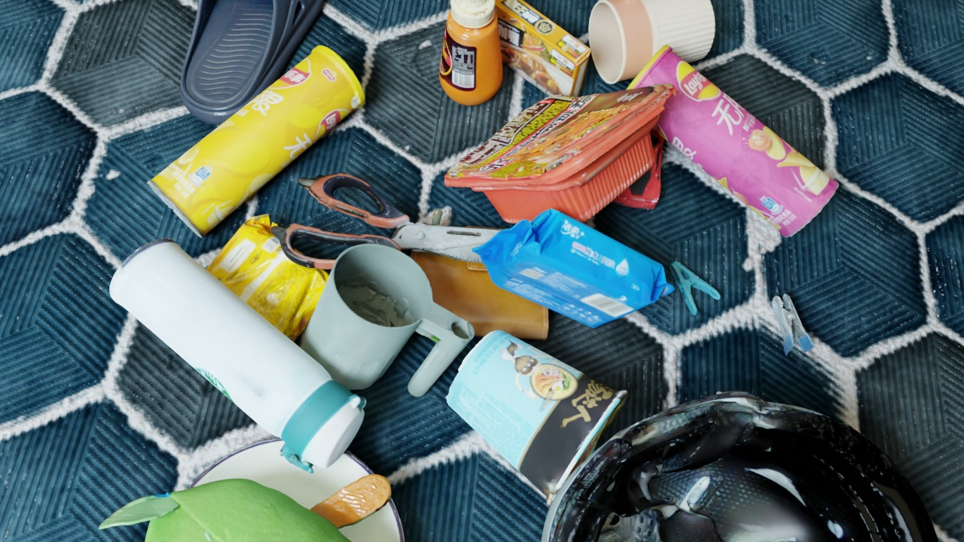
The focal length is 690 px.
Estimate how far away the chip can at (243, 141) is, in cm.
66.9
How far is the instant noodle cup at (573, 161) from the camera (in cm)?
62.8
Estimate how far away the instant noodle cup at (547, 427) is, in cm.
56.8
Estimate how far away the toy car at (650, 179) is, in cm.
69.9
